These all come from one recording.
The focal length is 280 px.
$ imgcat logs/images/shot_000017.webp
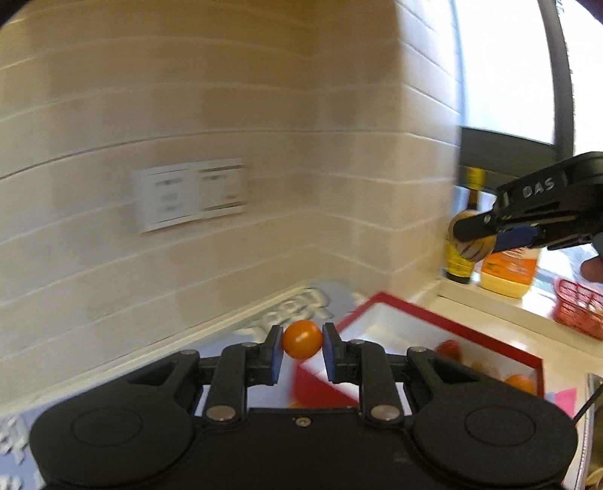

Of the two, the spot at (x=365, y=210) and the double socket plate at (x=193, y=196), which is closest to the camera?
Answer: The double socket plate at (x=193, y=196).
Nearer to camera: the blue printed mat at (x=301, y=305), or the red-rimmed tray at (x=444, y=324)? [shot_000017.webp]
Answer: The red-rimmed tray.
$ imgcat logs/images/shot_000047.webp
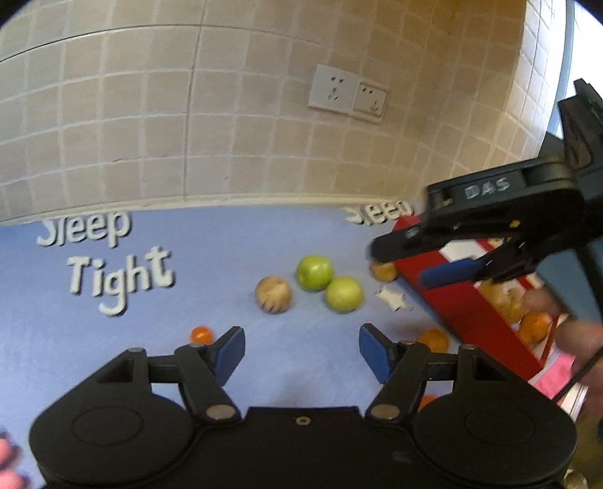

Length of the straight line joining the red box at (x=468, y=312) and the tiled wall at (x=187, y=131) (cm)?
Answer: About 48.5 centimeters.
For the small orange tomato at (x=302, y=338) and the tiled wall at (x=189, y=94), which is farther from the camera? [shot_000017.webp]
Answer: The tiled wall.
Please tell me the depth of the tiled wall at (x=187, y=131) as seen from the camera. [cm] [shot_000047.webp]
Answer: About 38.9 centimeters.
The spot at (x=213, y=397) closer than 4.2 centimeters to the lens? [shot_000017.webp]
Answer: Nope.
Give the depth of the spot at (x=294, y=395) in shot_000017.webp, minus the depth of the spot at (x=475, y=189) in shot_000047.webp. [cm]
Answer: 20.3 centimeters.
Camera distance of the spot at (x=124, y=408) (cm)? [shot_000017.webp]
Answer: About 5.4 centimeters.
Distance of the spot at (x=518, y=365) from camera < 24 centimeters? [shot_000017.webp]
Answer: Nope.
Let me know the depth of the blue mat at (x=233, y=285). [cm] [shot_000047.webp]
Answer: About 34.7 centimeters.
